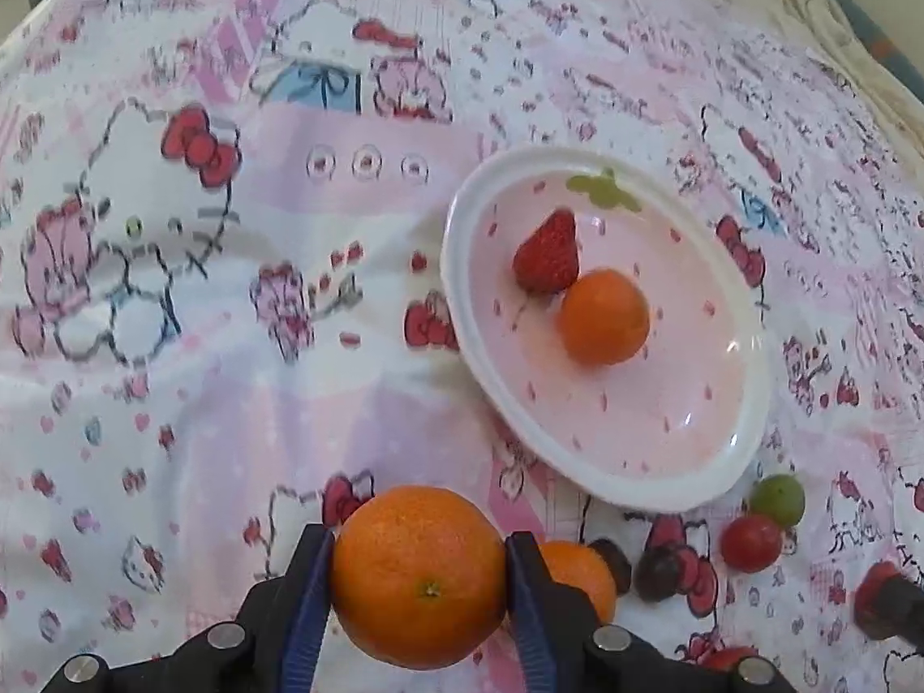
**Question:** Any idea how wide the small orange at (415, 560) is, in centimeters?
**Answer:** Approximately 3.8 cm.

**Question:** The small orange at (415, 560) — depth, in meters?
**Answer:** Approximately 0.099 m.

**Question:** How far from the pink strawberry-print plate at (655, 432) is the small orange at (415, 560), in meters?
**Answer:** Approximately 0.182 m.

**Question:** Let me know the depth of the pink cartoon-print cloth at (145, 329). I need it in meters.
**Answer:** Approximately 0.174 m.

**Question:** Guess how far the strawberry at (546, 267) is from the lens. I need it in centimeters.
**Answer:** Approximately 21.7 cm.

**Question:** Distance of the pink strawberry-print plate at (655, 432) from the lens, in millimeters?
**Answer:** Approximately 233 mm.

